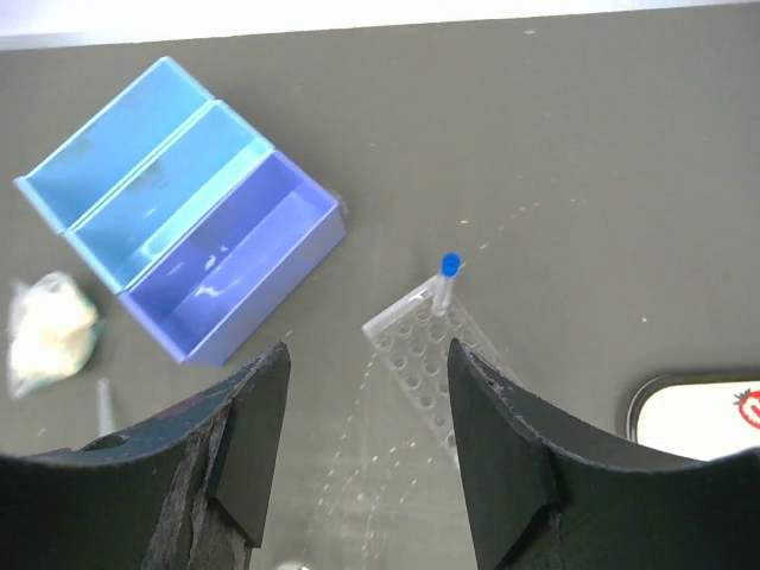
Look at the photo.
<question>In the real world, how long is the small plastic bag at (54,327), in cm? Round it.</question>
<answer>9 cm.</answer>
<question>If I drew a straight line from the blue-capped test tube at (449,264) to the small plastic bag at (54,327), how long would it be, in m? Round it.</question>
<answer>0.34 m.</answer>
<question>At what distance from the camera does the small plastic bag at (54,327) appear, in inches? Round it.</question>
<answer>16 in.</answer>
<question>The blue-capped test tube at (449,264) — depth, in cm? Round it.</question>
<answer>32 cm.</answer>
